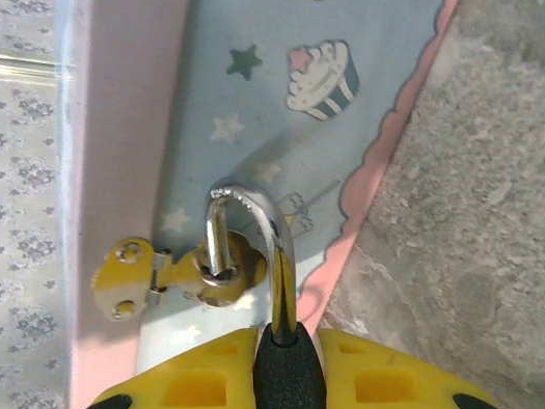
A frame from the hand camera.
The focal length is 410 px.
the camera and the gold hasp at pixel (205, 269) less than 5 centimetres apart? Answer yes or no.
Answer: no
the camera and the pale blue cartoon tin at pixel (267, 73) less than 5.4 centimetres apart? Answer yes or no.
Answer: no
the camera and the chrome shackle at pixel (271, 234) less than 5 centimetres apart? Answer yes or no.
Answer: no
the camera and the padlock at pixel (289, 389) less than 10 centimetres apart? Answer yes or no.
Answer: yes
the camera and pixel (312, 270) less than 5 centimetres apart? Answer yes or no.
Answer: no
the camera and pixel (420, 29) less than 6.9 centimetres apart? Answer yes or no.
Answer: no
